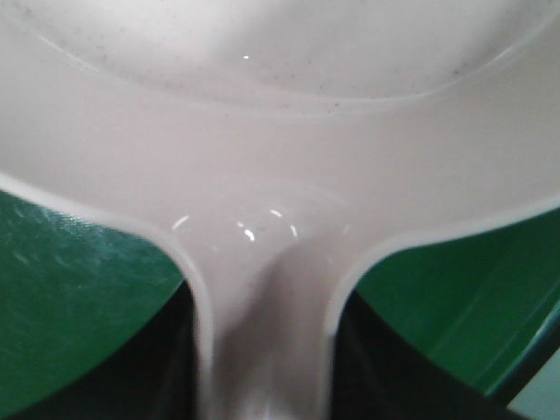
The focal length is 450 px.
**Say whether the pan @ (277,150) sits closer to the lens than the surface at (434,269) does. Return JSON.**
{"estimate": true}

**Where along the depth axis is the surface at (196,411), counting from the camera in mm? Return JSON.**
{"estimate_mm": 91}

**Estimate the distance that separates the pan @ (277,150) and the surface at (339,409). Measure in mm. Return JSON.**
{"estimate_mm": 71}

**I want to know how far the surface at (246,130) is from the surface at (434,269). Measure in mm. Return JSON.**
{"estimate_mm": 98}

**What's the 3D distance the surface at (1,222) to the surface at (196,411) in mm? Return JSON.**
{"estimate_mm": 118}

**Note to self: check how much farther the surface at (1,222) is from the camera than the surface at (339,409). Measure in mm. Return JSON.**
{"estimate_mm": 78}

